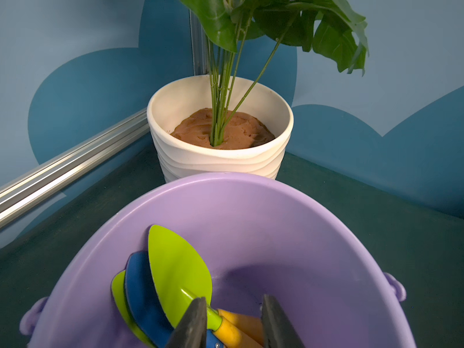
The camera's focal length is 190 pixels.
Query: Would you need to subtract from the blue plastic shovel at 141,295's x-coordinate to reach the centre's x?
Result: no
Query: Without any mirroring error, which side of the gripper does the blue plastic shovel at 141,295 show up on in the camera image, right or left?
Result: left
